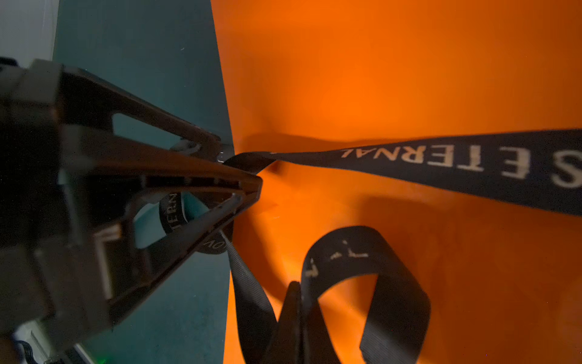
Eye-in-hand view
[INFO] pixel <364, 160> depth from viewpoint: 118mm
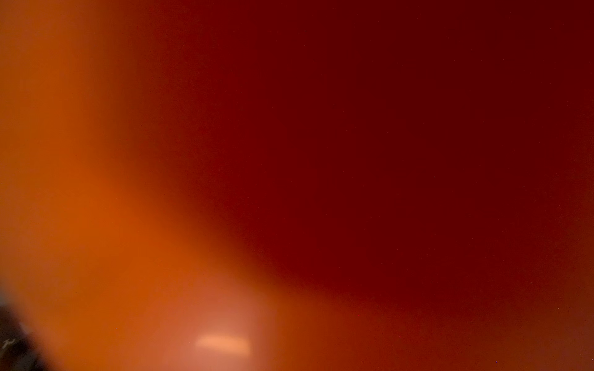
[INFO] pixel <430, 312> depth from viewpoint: 17mm
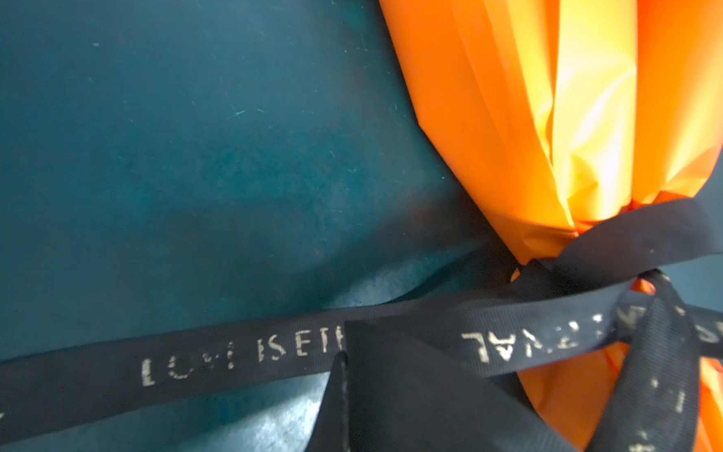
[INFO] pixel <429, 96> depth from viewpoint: 144mm
